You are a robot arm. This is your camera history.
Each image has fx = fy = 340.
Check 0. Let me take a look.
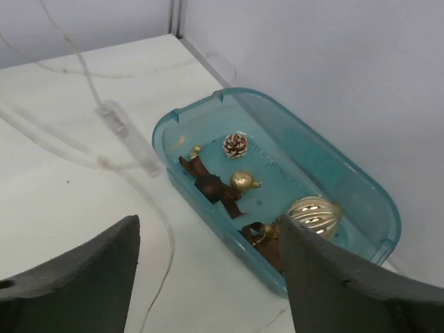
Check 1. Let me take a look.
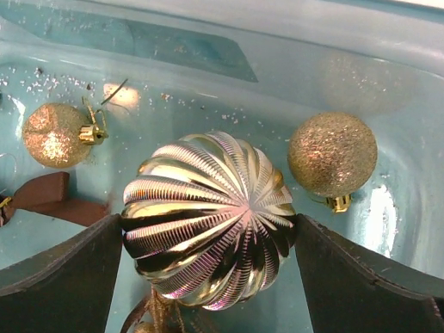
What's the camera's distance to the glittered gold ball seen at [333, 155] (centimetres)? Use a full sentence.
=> The glittered gold ball seen at [333, 155] has a depth from the camera of 13.9 centimeters.
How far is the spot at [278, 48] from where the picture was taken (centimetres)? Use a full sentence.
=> Looking through the camera, the spot at [278, 48] is about 17.5 centimeters away.
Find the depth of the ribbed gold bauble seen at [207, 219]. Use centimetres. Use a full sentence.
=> From the lens, the ribbed gold bauble seen at [207, 219] is about 11.8 centimeters away.
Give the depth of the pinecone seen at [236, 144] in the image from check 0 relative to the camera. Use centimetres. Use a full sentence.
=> Measured from the camera, the pinecone seen at [236, 144] in the image from check 0 is 58.6 centimeters away.
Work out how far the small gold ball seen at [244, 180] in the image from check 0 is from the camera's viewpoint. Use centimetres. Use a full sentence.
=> From where the picture was taken, the small gold ball seen at [244, 180] in the image from check 0 is about 54.7 centimeters away.
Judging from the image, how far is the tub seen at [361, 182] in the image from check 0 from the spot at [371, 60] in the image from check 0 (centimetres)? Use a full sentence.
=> Going straight from the tub seen at [361, 182] in the image from check 0 to the spot at [371, 60] in the image from check 0 covers 18.3 centimeters.
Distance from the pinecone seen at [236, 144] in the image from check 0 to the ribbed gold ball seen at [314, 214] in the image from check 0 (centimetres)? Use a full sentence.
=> The straight-line distance between the ribbed gold ball seen at [314, 214] in the image from check 0 and the pinecone seen at [236, 144] in the image from check 0 is 18.4 centimeters.
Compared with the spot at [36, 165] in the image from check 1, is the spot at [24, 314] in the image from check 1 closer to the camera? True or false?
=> True
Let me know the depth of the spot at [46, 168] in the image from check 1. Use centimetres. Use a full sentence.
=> Along the camera's viewing axis, the spot at [46, 168] in the image from check 1 is 22.1 centimeters out.
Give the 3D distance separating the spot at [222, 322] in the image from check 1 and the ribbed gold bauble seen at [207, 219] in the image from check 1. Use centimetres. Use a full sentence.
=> The vector from the spot at [222, 322] in the image from check 1 to the ribbed gold bauble seen at [207, 219] in the image from check 1 has a length of 10.8 centimeters.
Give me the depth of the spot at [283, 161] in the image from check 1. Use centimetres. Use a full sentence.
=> The z-distance from the camera to the spot at [283, 161] in the image from check 1 is 17.9 centimeters.
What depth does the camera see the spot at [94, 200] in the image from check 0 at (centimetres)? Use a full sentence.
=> The camera's distance to the spot at [94, 200] in the image from check 0 comes out to 49.9 centimeters.
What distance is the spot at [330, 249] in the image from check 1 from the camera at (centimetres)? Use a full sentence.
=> From the look of it, the spot at [330, 249] in the image from check 1 is 10.5 centimeters from the camera.
